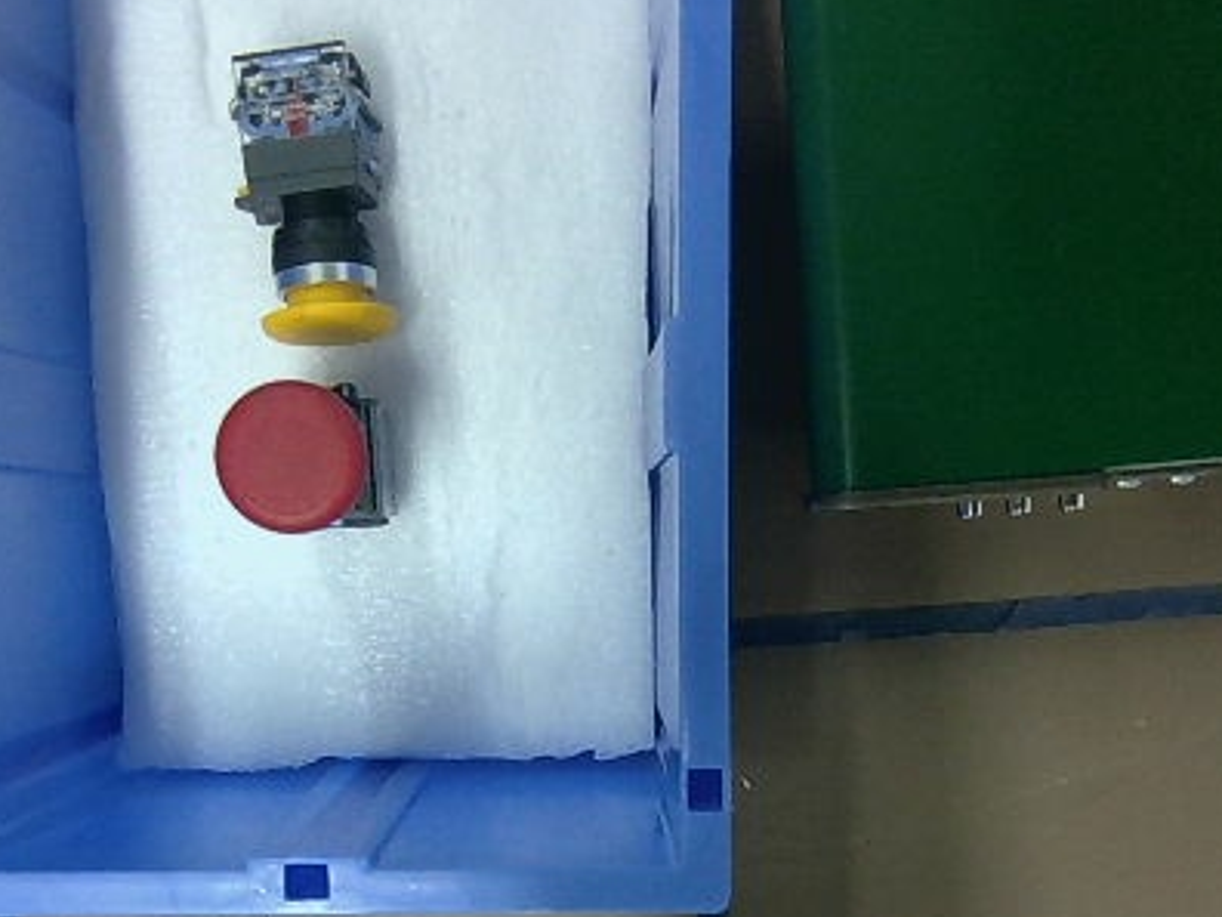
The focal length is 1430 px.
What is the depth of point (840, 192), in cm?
38.9
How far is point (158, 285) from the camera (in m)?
0.43
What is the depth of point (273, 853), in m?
0.35
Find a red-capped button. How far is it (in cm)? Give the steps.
Pixel: (288, 436)
Endpoints: (217, 456), (368, 456)
Apparent size = 368 - 217 = 151 px
Real size ≈ 3.8 cm
Depth = focal length × real size / apparent size = 1430 × 3.8 / 151 = 36.0 cm
